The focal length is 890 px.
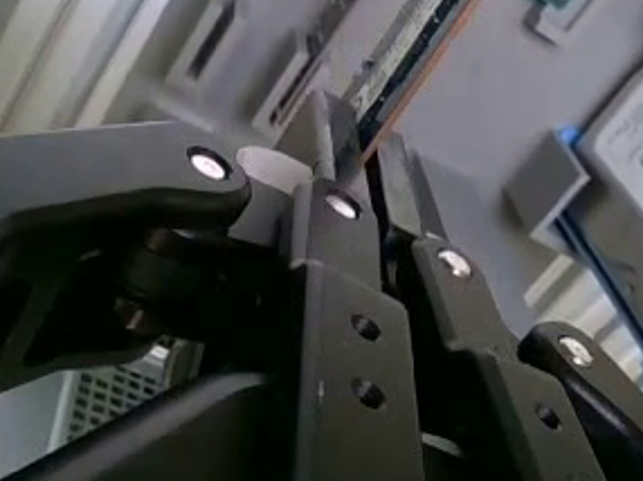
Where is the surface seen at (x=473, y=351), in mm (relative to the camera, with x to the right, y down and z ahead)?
(17, 12, 100)

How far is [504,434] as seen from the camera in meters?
0.088

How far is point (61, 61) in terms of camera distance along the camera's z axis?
13.36 inches

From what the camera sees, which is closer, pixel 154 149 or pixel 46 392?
pixel 154 149

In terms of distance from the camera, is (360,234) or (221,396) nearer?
(221,396)

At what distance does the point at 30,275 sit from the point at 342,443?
0.118 feet

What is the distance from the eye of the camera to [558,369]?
11.3cm

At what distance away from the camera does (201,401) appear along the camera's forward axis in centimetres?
8.3

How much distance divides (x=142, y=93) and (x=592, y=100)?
182 mm

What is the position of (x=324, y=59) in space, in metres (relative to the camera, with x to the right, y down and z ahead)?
(0.001, -0.069, 0.334)

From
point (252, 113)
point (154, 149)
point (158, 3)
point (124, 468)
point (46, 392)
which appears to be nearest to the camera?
point (124, 468)

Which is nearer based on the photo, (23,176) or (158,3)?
(23,176)

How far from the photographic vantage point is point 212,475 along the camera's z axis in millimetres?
75

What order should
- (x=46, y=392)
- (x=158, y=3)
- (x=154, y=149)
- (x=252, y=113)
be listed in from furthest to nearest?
(x=252, y=113) → (x=158, y=3) → (x=46, y=392) → (x=154, y=149)

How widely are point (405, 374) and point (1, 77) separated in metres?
0.296

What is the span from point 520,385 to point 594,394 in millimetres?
19

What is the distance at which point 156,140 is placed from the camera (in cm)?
10.7

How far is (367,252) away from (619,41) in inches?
10.84

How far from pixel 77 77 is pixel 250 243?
26.0 cm

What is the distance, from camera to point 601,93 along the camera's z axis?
1.184ft

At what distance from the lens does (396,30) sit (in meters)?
0.151

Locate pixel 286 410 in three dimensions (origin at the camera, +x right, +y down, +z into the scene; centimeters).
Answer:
(-0.3, 1.5, 8.0)

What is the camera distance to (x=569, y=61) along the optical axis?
0.353 metres
